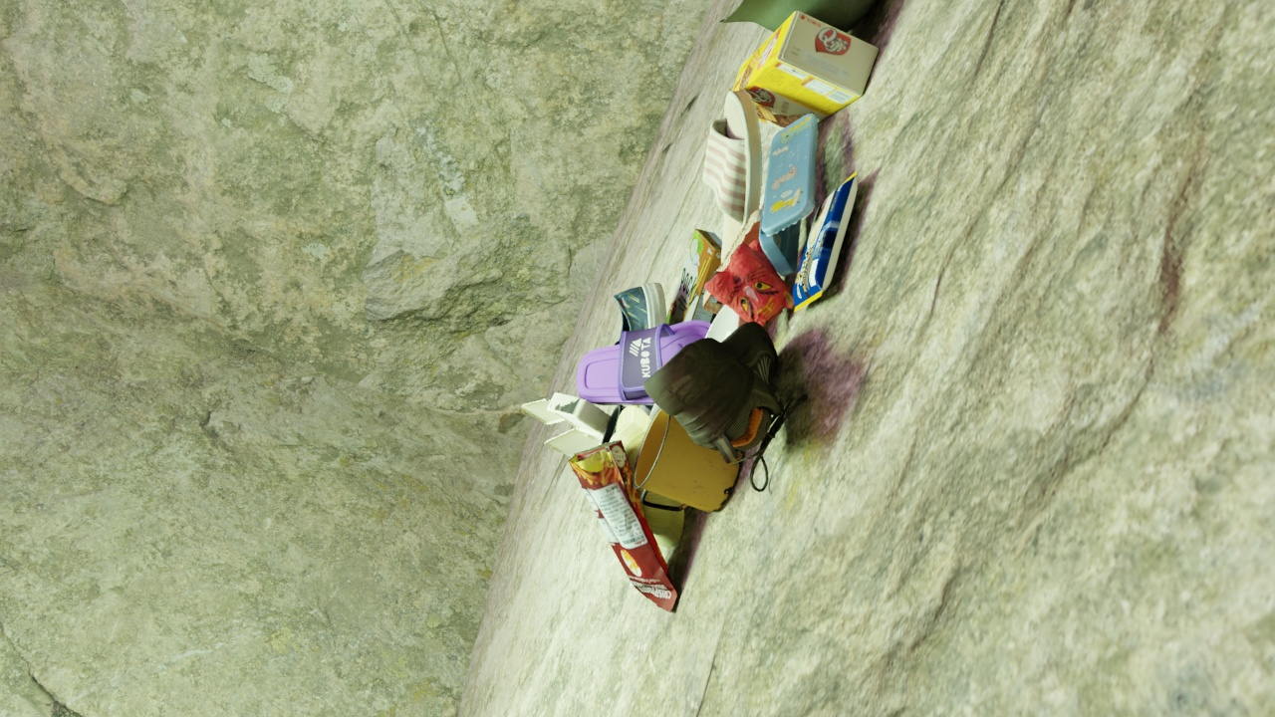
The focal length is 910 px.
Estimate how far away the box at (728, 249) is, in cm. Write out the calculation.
Edge pixels: (748, 218), (719, 312)
True size across the line of sight ≈ 12.5 cm
Apparent size = √((748 - 719)² + (312 - 218)²) = 98 px
Distance = focal length × true size / apparent size = 910 × 12.5 / 98 = 116.1 cm
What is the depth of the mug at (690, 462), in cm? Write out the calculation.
Edge pixels: (641, 445), (735, 485)
True size across the line of sight ≈ 11.4 cm
Apparent size = √((735 - 641)² + (485 - 445)²) = 102 px
Distance = focal length × true size / apparent size = 910 × 11.4 / 102 = 101.7 cm
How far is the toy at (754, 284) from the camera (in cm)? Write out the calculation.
Edge pixels: (730, 256), (790, 307)
True size across the line of sight ≈ 9.0 cm
Apparent size = √((790 - 730)² + (307 - 256)²) = 79 px
Distance = focal length × true size / apparent size = 910 × 9.0 / 79 = 103.7 cm
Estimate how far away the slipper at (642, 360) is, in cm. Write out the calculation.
Edge pixels: (579, 361), (705, 336)
True size across the line of sight ≈ 17.9 cm
Apparent size = √((705 - 579)² + (361 - 336)²) = 128 px
Distance = focal length × true size / apparent size = 910 × 17.9 / 128 = 127.3 cm
